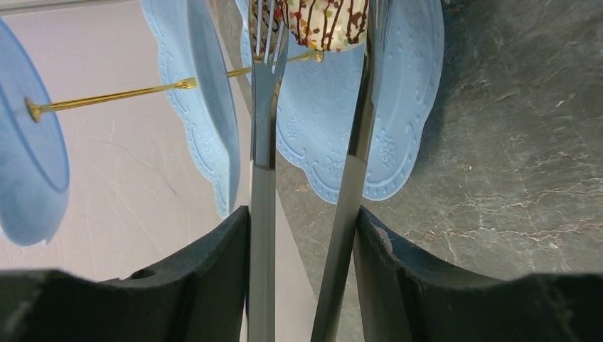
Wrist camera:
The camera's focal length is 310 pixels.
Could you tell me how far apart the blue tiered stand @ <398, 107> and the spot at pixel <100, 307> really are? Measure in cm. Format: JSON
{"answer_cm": 19.1}

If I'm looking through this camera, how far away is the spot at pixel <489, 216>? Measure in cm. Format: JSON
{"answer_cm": 18.0}

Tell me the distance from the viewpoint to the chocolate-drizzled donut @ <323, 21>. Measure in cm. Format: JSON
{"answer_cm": 12.5}

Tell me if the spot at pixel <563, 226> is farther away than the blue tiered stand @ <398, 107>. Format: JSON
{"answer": false}

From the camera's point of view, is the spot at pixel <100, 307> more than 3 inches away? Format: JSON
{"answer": false}

